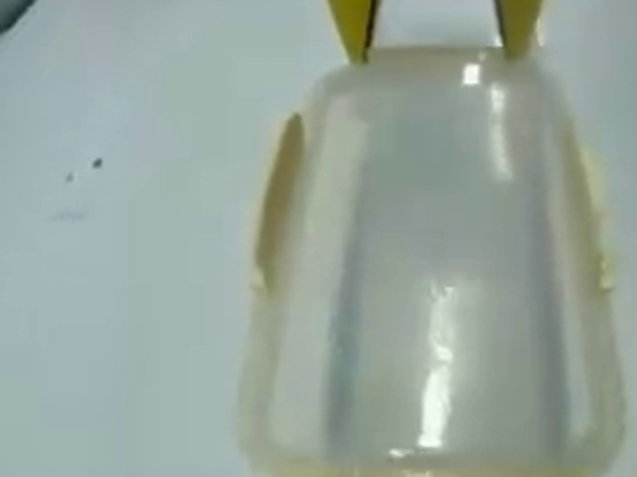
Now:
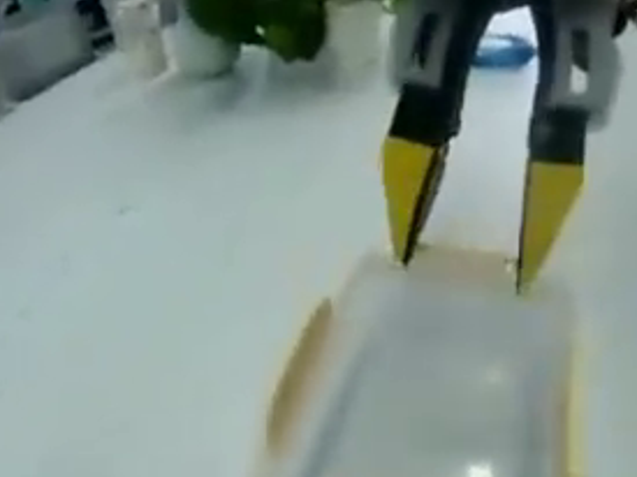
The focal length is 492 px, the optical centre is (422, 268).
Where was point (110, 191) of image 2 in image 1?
[149, 20]
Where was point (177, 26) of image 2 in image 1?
out of view
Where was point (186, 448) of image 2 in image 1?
[277, 120]
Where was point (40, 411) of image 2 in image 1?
[150, 152]
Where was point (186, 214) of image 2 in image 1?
[225, 8]
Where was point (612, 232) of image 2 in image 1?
out of view
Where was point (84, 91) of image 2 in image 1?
out of view
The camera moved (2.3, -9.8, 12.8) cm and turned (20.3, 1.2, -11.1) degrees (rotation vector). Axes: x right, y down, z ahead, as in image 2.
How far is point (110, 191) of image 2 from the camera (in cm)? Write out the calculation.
Match in image 1: (149, 20)
Lens distortion: too large to triangulate
Depth ≈ 41.5 cm
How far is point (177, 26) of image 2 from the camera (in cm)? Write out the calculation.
Match in image 1: out of view, so can't triangulate
Depth ≈ 61.8 cm
